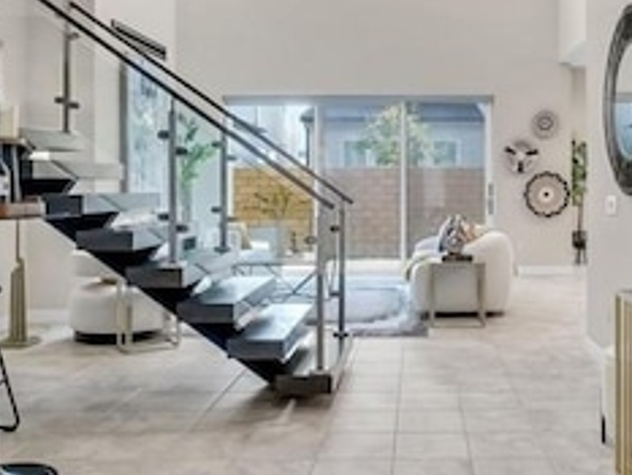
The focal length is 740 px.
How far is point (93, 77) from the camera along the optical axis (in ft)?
20.4

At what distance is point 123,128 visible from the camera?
5872 millimetres

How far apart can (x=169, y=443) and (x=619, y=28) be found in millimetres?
3314

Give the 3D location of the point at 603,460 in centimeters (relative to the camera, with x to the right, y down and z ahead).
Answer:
(131, 100, 323)

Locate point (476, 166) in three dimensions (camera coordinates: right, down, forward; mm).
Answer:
(2197, -963, 9666)

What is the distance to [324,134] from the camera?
9794mm

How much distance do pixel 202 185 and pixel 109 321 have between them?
51.4 inches

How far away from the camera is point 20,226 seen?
22.8 ft

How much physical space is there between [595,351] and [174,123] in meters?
3.35

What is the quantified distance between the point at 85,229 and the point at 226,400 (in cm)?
125

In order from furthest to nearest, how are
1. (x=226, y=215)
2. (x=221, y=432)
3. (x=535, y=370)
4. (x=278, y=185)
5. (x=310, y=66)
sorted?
1. (x=310, y=66)
2. (x=278, y=185)
3. (x=226, y=215)
4. (x=535, y=370)
5. (x=221, y=432)

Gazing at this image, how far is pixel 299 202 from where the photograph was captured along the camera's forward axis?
809 centimetres

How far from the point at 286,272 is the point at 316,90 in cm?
441

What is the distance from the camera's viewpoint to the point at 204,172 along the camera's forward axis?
5601mm

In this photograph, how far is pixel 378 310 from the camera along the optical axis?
281 inches

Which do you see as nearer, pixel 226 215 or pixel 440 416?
pixel 440 416

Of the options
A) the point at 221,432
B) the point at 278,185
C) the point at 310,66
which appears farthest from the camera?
the point at 310,66

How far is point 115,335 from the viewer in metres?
6.03

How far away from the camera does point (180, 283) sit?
4306 millimetres

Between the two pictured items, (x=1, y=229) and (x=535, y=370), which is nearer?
(x=535, y=370)

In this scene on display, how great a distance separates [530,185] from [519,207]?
0.32m

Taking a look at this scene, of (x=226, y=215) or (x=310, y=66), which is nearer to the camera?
(x=226, y=215)

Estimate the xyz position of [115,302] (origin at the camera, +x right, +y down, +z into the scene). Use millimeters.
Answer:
(-1465, 470, 5933)
